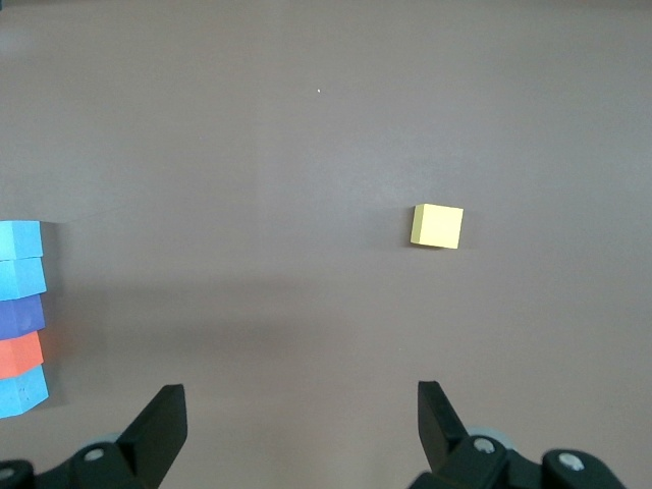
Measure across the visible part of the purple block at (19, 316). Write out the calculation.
True size ≈ 5.5 cm
Edges: (17, 300), (23, 334)
Size in the image = √((23 − 17)² + (334 − 300)²) = 35 px
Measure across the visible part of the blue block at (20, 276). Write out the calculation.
True size ≈ 5.6 cm
Edges: (19, 260), (23, 296)
Size in the image = √((23 − 19)² + (296 − 260)²) = 36 px
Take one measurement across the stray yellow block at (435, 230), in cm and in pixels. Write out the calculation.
True size ≈ 6.0 cm
Edges: (434, 245), (439, 206)
Size in the image = √((439 − 434)² + (245 − 206)²) = 39 px
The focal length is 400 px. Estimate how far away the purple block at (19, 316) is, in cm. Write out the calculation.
Depth = focal length × true size ÷ size in the image = 400 × 5.5 ÷ 35 = 62.9 cm
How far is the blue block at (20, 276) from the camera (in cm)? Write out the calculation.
Depth = focal length × true size ÷ size in the image = 400 × 5.6 ÷ 36 = 62.2 cm
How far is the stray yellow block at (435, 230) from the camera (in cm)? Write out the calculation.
Depth = focal length × true size ÷ size in the image = 400 × 6.0 ÷ 39 = 61.5 cm
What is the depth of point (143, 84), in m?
0.630
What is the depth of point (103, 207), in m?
0.645
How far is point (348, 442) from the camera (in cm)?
68.1
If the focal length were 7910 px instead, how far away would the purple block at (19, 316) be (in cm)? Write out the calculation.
Depth = focal length × true size ÷ size in the image = 7910 × 5.5 ÷ 35 = 1243.0 cm
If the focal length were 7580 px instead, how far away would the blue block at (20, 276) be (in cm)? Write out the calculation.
Depth = focal length × true size ÷ size in the image = 7580 × 5.6 ÷ 36 = 1179.1 cm
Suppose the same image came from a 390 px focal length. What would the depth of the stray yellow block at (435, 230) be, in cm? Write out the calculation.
Depth = focal length × true size ÷ size in the image = 390 × 6.0 ÷ 39 = 60.0 cm
